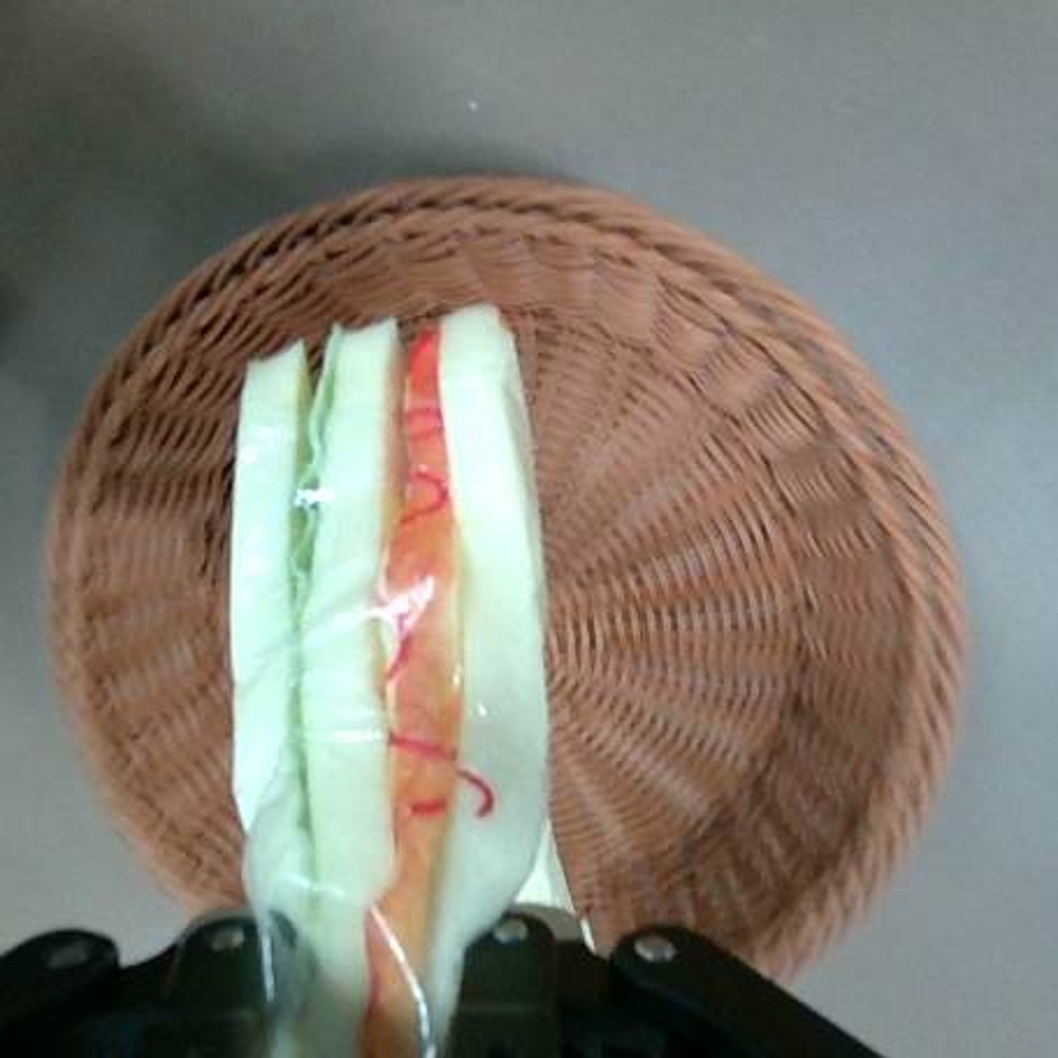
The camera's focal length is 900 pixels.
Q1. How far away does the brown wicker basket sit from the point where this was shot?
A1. around 31 cm

